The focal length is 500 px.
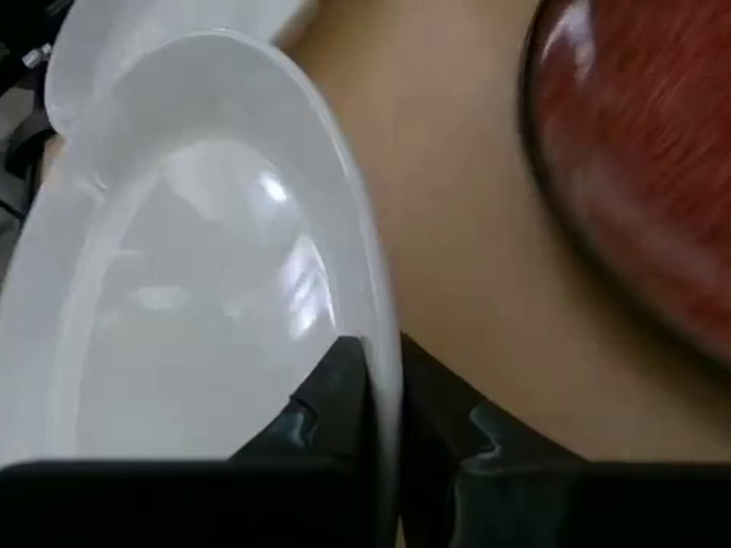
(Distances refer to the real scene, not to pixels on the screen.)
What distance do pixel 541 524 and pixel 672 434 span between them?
4.48 inches

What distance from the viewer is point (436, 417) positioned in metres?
0.069

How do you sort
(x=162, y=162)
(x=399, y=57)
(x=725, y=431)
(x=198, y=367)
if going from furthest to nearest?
1. (x=399, y=57)
2. (x=162, y=162)
3. (x=198, y=367)
4. (x=725, y=431)

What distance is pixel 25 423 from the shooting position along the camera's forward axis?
7.30 inches

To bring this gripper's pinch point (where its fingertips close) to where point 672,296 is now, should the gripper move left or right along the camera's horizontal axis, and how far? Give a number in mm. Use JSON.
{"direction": "right", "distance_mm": 76}

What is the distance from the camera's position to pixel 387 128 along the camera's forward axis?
0.213 meters

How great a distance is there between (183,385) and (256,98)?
0.314 ft

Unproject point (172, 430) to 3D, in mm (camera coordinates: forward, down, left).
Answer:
(159, 52, 64)

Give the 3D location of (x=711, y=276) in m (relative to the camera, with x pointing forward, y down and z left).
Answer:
(0.131, 0.001, -0.087)

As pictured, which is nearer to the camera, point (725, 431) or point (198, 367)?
point (725, 431)

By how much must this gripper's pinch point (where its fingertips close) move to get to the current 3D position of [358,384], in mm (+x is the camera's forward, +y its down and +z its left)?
(-31, -1, 3)

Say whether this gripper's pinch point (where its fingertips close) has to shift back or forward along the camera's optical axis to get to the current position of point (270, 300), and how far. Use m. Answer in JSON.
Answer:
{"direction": "forward", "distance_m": 0.038}

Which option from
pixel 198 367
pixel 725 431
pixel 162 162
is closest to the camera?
pixel 725 431

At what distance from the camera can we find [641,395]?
0.141 m

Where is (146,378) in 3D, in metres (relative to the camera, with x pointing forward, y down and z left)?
(0.172, 0.038, 0.079)

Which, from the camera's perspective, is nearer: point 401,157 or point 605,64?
point 605,64

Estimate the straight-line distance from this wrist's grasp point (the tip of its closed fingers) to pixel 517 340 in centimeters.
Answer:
6.7

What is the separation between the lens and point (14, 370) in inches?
7.44

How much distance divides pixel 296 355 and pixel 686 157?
0.124 m

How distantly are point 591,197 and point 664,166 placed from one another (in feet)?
0.067

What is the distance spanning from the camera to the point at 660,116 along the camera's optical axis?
0.155m

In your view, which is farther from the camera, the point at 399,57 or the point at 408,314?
the point at 399,57

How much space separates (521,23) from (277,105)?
122 mm

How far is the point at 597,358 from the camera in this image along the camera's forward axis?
5.84 inches

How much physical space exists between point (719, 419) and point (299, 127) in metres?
0.132

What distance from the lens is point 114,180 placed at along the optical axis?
19.9 centimetres

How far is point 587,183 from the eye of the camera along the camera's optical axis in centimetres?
15.6
